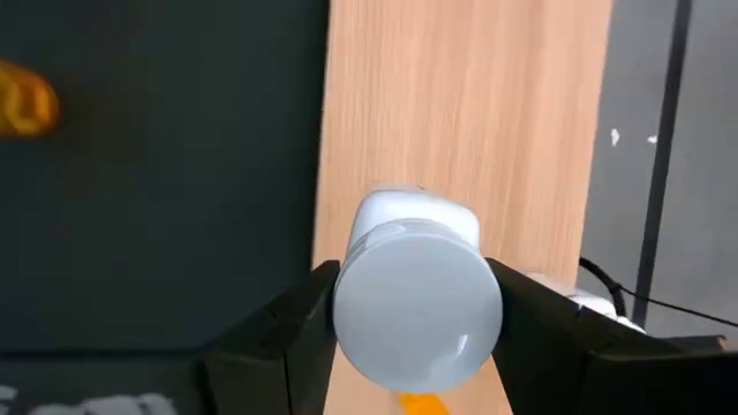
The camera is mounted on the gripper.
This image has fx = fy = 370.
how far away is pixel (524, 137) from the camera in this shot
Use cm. 25.4 centimeters
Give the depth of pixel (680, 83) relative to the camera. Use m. 1.394 meters
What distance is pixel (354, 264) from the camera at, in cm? 8.5 centimeters
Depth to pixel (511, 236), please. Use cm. 26.0 centimeters
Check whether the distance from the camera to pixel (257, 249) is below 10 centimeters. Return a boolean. false
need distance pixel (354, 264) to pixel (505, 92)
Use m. 0.208 meters
